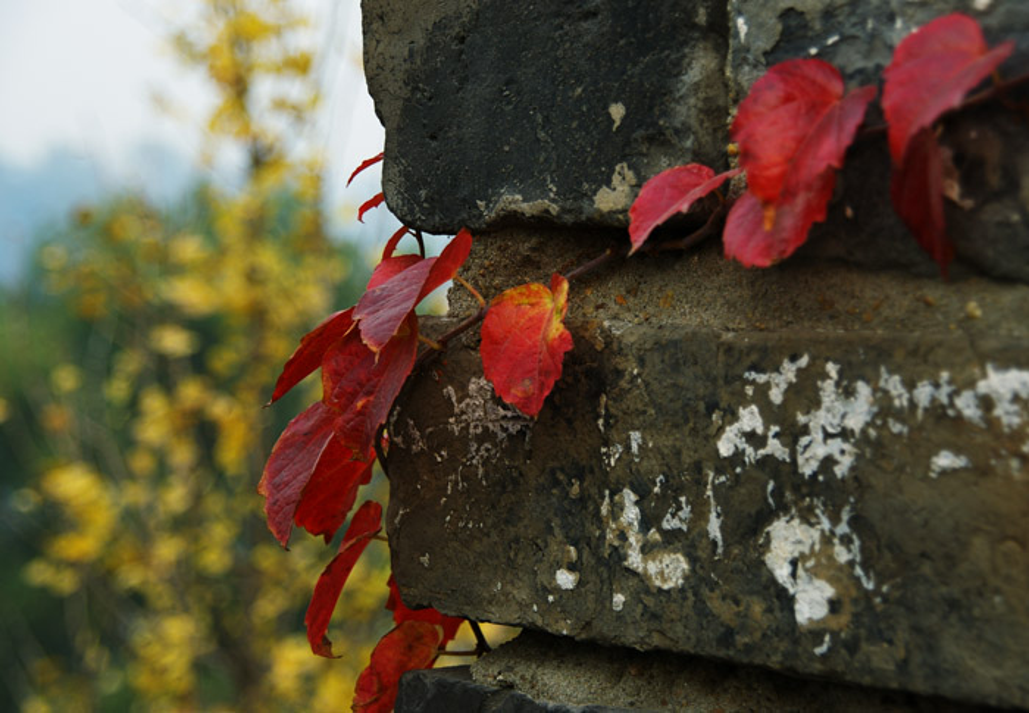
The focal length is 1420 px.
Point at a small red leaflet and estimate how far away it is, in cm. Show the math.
Position in the image: (340, 575)
Edge pixels: (310, 649), (372, 502)
Span in pixels = sqrt((372 - 310)^2 + (649 - 502)^2) = 160 px
Physical span: about 5.3 cm
Depth = focal length * physical span / span in pixels = 1420 * 5.3 / 160 = 47.0 cm
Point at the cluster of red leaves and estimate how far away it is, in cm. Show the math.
Position in the image: (350, 450)
Edge pixels: (355, 706), (372, 159)
Span in pixels = sqrt((372 - 355)^2 + (706 - 159)^2) = 547 px
Physical span: about 17.0 cm
Depth = focal length * physical span / span in pixels = 1420 * 17.0 / 547 = 44.1 cm
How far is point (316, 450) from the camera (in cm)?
44.3
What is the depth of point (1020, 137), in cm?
34.5
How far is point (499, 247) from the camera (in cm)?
45.7
